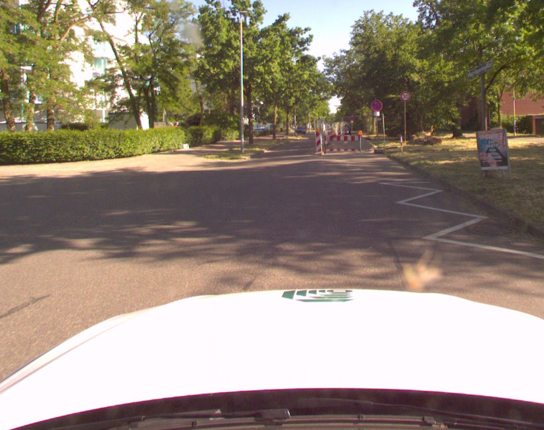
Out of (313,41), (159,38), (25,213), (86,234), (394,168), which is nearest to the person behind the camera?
(86,234)

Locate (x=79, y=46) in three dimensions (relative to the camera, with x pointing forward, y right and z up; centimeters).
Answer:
(2495, -1121, 970)

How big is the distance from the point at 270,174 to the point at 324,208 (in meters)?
6.72

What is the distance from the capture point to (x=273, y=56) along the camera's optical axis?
94.4ft

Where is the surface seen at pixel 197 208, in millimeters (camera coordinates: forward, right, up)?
(8943, -1464, 172)

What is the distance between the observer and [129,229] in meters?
7.42

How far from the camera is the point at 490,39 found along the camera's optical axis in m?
19.7

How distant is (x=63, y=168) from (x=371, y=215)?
1735 cm

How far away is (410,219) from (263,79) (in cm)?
2654

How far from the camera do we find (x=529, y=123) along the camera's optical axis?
42.9 metres

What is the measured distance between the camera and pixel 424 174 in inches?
495

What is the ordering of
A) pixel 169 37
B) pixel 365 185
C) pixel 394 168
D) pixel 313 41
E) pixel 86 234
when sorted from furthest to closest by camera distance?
pixel 169 37 > pixel 313 41 > pixel 394 168 > pixel 365 185 > pixel 86 234

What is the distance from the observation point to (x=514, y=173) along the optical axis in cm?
1025

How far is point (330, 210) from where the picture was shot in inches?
313

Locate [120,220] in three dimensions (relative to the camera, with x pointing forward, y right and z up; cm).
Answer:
(822, -269, -4)

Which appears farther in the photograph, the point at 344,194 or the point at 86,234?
the point at 344,194

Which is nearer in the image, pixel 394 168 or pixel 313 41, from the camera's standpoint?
pixel 394 168

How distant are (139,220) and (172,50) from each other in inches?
1204

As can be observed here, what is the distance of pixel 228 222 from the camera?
7449mm

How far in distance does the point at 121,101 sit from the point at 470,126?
144 feet

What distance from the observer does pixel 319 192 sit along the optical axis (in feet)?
33.0

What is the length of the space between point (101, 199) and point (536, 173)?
10.5m

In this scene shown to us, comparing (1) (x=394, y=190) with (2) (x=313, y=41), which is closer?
(1) (x=394, y=190)
